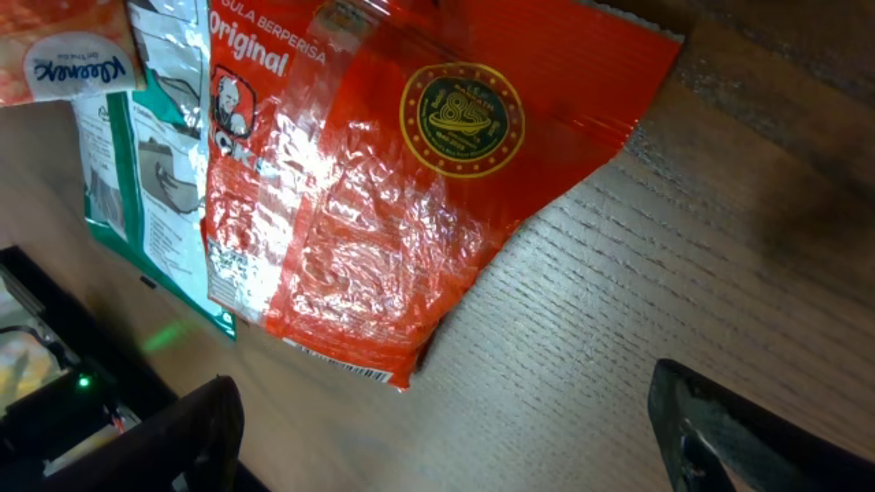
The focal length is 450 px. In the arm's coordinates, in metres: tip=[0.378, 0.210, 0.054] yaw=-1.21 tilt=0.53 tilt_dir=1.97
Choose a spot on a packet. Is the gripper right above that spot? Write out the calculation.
Packet: at (414, 115)
Where the gripper would land: (535, 276)
Error right in the image ≈ -0.021 m
Error up in the image ≈ 0.054 m
Image right, in the arm's axes = (cos(yaw), sin(yaw)) = (cos(-1.21), sin(-1.21)) = (0.353, -0.936)
Image up, in the arm's axes = (-sin(yaw), cos(yaw)) = (0.936, 0.353)
Move = error right × image right + error up × image up = -0.021 × (0.353, -0.936) + 0.054 × (0.936, 0.353) = (0.043, 0.039) m
Target = tip + move = (0.378, 0.210) + (0.043, 0.039) = (0.421, 0.249) m
Distance to move = √(0.043² + 0.039²) = 0.058 m
Lined up (within 0.02 m)? 0.058 ≥ 0.02, so no
